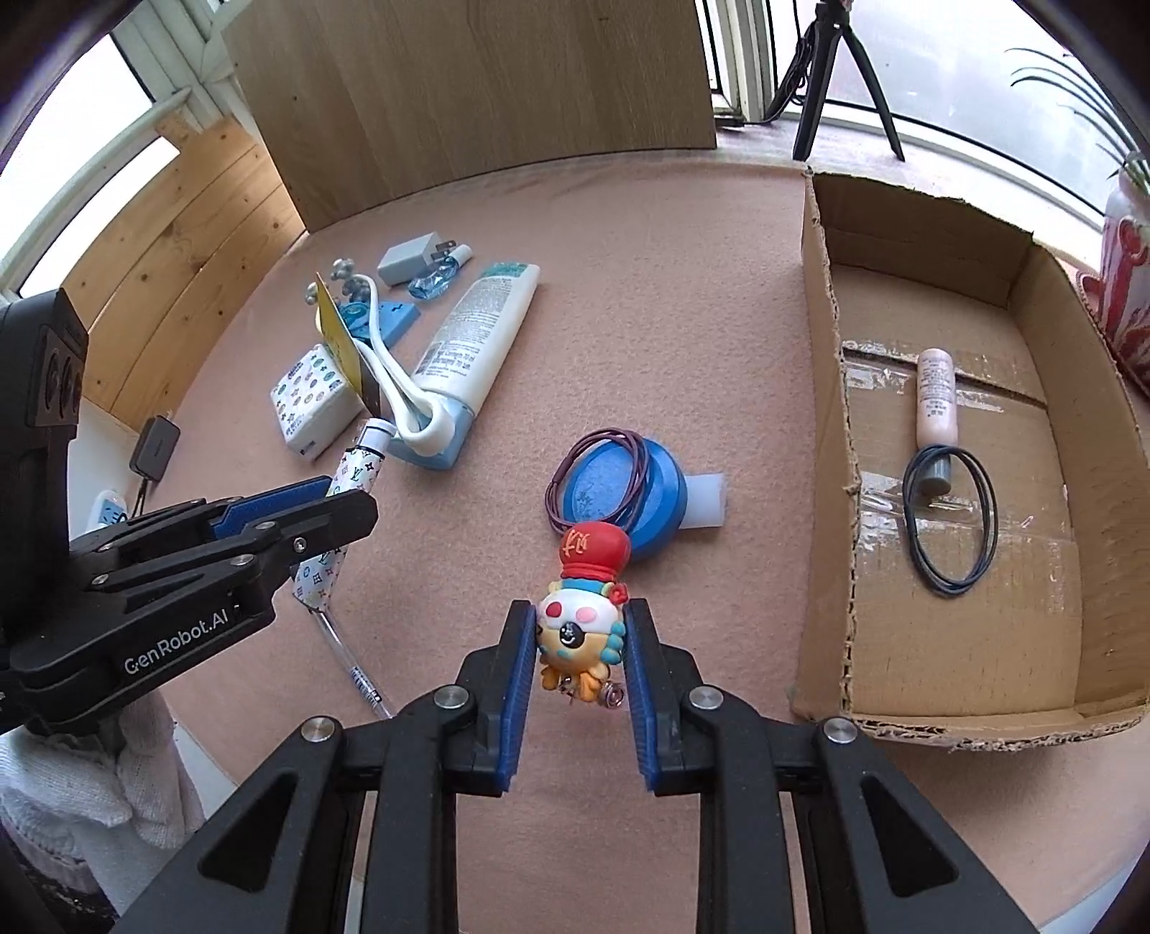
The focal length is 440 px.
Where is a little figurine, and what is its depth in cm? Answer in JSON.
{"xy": [581, 630], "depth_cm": 10.7}
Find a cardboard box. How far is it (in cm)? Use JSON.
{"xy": [904, 682], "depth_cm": 12.0}
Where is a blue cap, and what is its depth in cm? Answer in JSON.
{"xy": [596, 481], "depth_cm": 17.4}
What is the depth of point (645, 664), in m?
0.088
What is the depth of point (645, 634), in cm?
9.9
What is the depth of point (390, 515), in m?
0.214
